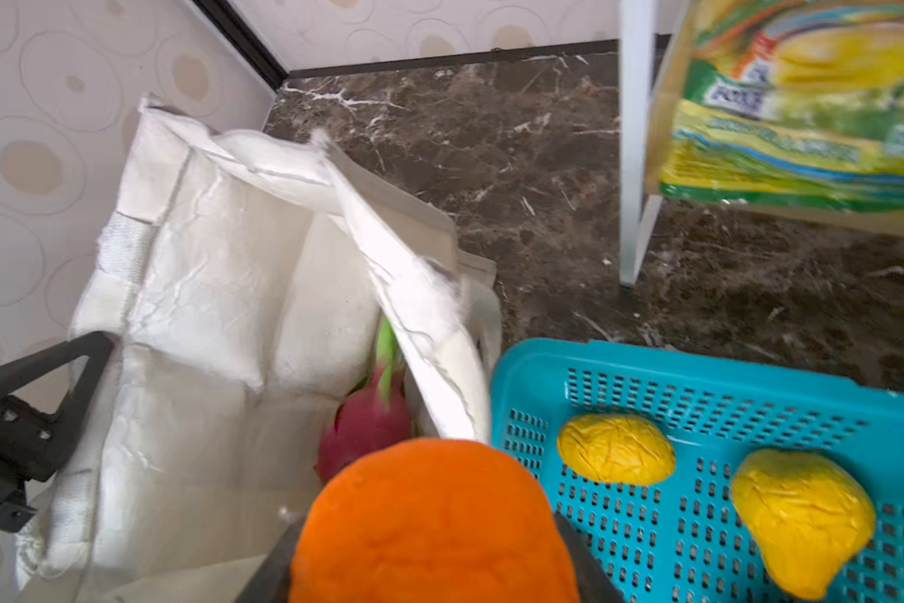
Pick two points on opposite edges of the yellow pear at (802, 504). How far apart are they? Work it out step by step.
Physical size ≈ 7.2 cm
Edge pixels: (762, 555), (835, 464)
Size in pixels = √((835 - 762)² + (555 - 464)²) = 117 px
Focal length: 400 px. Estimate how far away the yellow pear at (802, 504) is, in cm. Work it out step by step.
Depth = focal length · physical size / size in pixels = 400 · 7.2 / 117 = 24.6 cm
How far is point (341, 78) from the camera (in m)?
0.637
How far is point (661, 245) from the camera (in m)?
0.383
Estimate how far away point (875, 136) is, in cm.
18.3
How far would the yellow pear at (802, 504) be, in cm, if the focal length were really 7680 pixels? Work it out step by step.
Depth = focal length · physical size / size in pixels = 7680 · 7.2 / 117 = 472.6 cm
